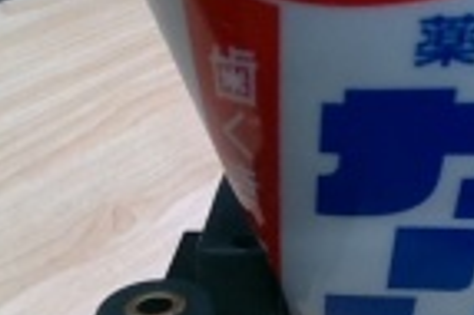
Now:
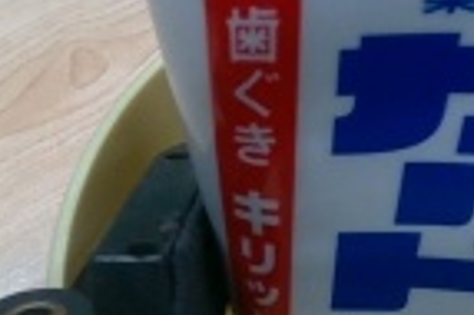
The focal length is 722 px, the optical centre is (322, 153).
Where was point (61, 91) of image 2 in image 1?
[107, 235]
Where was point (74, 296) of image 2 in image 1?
on the gripper
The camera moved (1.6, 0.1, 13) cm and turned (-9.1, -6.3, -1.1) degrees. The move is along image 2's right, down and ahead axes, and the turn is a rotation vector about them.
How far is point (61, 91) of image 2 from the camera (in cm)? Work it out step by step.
In image 1: (107, 235)
Lens distortion: small
With the camera's turn undone = (107, 235) rotated by (9.1, 6.3, 1.1) degrees = (192, 116)
Disparity in x = 192 - 61 = 131 px
Pixels from centre = 192 - 322 = -130 px
Depth = (focal length * move right - pixels from centre * move ahead) / disparity = (722 * 1.6 - (-130) * 13) / 131 = (1155.2 - (-1690)) / 131 = 2845.2 / 131 = 21.7 cm
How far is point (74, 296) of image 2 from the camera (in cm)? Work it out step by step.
In image 1: it moves with the camera, so can't triangulate
Depth by eye ~ 6.9 cm
